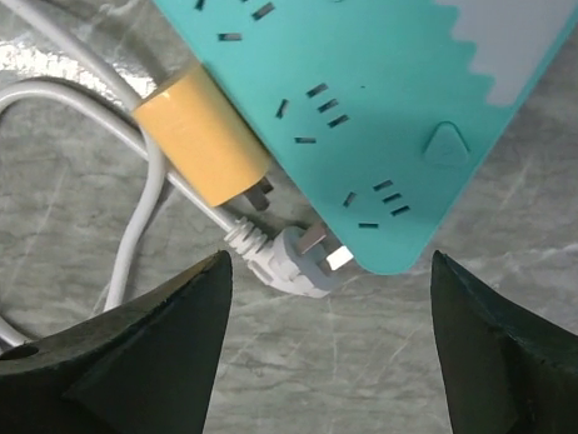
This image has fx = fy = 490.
### If the yellow adapter located at (x=188, y=116) and the teal power strip located at (x=379, y=39) swapped places, on which side of the teal power strip located at (x=379, y=39) would the yellow adapter located at (x=188, y=116) then be in the image, right or left?
Options: left | right
right

### Treating the image as a 2D array with row 0 at the bottom, is the teal power strip located at (x=379, y=39) in a lower-numbered row than the yellow adapter located at (x=188, y=116)?
Options: yes | no
no

### The arm must reach the teal power strip located at (x=379, y=39), starting from the yellow adapter located at (x=188, y=116); which direction across the image is that, left or right?
Options: right | left
right

